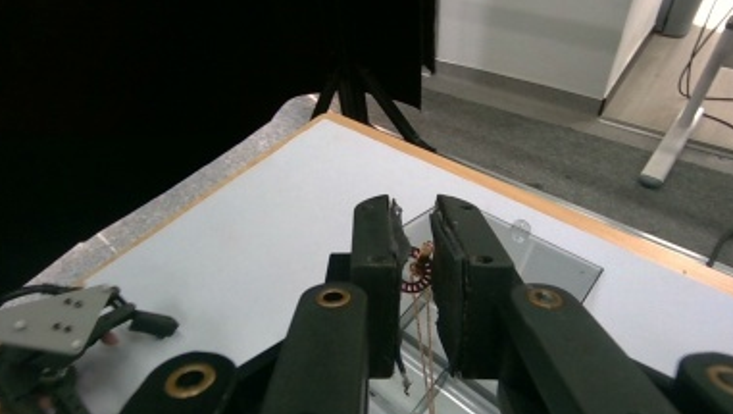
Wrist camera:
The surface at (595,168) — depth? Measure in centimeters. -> Somewhere near 144.7 cm.
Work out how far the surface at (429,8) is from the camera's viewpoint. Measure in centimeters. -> I'd say 180.9 cm.
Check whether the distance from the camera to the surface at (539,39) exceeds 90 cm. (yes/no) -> yes
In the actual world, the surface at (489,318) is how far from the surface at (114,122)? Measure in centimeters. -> Straight line: 134.2 cm.
